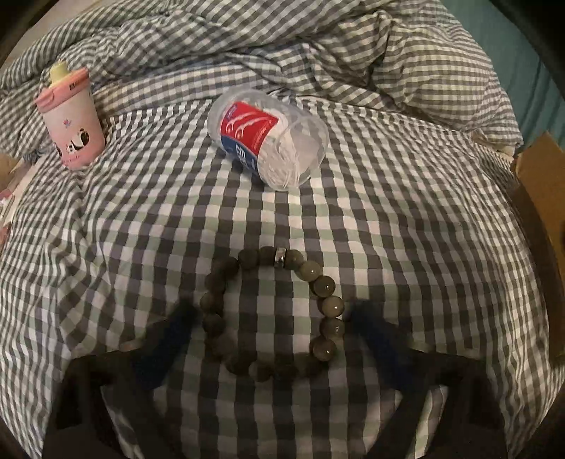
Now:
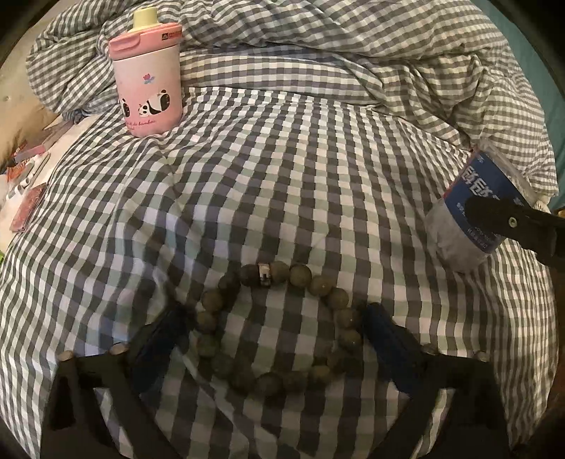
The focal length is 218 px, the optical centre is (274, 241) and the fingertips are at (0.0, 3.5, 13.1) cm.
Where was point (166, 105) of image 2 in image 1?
[87, 141]
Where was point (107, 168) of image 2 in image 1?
[46, 203]
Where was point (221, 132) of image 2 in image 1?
[130, 154]
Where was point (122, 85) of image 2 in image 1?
[51, 132]
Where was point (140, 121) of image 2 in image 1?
[70, 158]
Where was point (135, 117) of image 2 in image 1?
[66, 156]
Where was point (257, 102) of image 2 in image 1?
[161, 118]
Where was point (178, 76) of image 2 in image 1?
[94, 113]
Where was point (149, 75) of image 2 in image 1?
[68, 120]
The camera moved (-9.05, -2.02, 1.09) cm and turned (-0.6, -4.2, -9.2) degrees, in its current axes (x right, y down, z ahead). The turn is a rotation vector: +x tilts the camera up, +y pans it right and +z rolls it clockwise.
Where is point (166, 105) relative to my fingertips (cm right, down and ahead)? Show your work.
Same point in image 1: (87, 141)
Lens distortion: too large to triangulate
Depth: about 19.2 cm
Right of the camera: about -12.4 cm
Down from the camera: about -15.6 cm
From the fingertips = (right, down, depth) - fingertips = (-12.4, -15.6, 19.2) - (0.0, 3.5, 13.1) = (-12.4, -19.1, 6.1) cm
Would closing now pinch that exact spot? no
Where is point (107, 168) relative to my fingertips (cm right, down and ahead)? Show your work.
Same point in image 1: (46, 203)
Lens distortion: too large to triangulate
Depth: about 15.3 cm
Right of the camera: about -15.8 cm
Down from the camera: about -6.9 cm
From the fingertips = (right, down, depth) - fingertips = (-15.8, -6.9, 15.3) - (0.0, 3.5, 13.1) = (-15.8, -10.4, 2.2) cm
Would closing now pinch that exact spot? no
